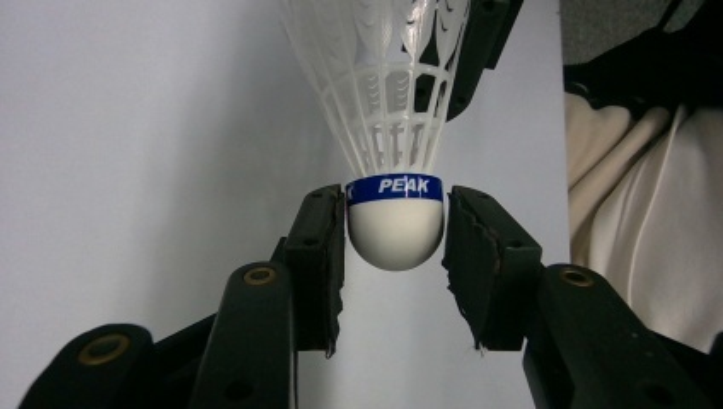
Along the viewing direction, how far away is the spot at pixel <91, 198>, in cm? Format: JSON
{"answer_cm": 20.0}
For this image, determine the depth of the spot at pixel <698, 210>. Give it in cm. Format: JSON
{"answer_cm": 23.8}
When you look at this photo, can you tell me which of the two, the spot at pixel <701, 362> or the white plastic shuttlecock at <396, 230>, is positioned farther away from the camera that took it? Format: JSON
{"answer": "white plastic shuttlecock at <396, 230>"}
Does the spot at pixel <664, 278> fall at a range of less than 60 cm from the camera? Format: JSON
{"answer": true}
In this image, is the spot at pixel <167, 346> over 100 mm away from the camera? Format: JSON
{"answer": false}
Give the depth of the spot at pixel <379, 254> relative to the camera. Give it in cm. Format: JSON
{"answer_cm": 9.7}
